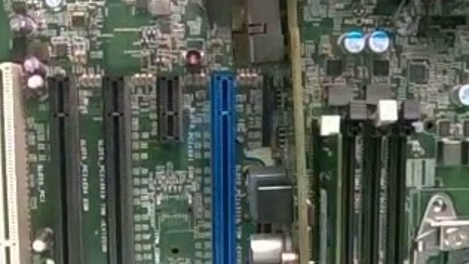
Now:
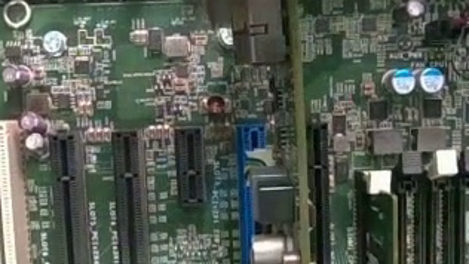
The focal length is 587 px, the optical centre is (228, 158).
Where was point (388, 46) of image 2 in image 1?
[344, 13]
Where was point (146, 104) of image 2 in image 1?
[132, 55]
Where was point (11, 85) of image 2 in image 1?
[16, 33]
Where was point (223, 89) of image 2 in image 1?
[200, 45]
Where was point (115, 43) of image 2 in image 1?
[107, 2]
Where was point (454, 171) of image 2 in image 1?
[394, 118]
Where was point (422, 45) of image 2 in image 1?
[373, 13]
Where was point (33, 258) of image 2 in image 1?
[30, 187]
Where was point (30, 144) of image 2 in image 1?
[31, 84]
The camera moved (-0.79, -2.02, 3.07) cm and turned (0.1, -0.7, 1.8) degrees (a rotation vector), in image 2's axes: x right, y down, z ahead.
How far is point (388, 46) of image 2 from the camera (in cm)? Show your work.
Same point in image 1: (344, 13)
Lens distortion: small
With the camera's turn undone = (344, 13) rotated by (-0.1, 0.7, -1.8) degrees = (347, 10)
Parallax in x = 347 - 388 = -41 px
Pixels from centre = 347 - 228 = 119 px
Depth = (focal length * move right - pixels from centre * move ahead) / parallax = (587 * (-0.79) - 119 * 3.07) / (-41) = (-463.73 - 365.33) / (-41) = -829.06 / (-41) = 20.2 cm
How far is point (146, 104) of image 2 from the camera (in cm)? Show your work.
Same point in image 1: (132, 55)
Lens distortion: small
With the camera's turn undone = (132, 55) rotated by (-0.1, 0.7, -1.8) degrees = (136, 59)
Parallax in y = 59 - 104 = -45 px
Pixels from centre = 59 - 158 = -99 px
Depth = (focal length * move down - pixels from centre * move ahead) / parallax = (587 * (-2.02) - (-99) * 3.07) / (-45) = (-1185.74 - (-303.93)) / (-45) = -881.81 / (-45) = 19.6 cm
